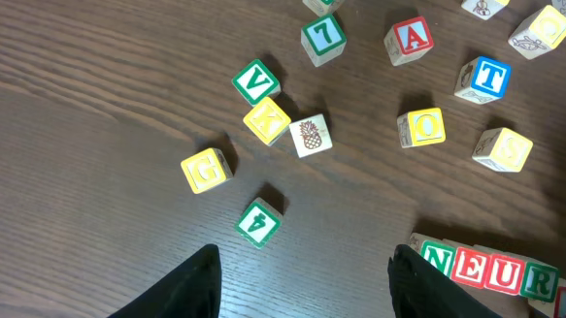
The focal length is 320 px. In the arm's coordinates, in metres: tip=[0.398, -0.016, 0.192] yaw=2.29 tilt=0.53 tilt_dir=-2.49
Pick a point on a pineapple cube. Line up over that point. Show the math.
Pineapple cube: pixel (312, 135)
Where the gripper would land: (292, 202)
Gap right in the picture ≈ 0.015 m
Gap up in the picture ≈ 0.060 m
Picture right, in the arm's axes = (cos(yaw), sin(yaw)) = (cos(2.29), sin(2.29)) = (-0.659, 0.752)
Picture up, in the arm's axes = (-sin(yaw), cos(yaw)) = (-0.752, -0.659)
Move = gap right × picture right + gap up × picture up = 0.015 × (-0.659, 0.752) + 0.060 × (-0.752, -0.659) = (-0.055, -0.028) m
Goal = tip + move = (0.398, -0.016) + (-0.055, -0.028) = (0.343, -0.044) m
Length of the move = √((-0.055)² + (-0.028)²) = 0.062 m
Lined up already (within 0.02 m)? 0.062 ≥ 0.02, so no
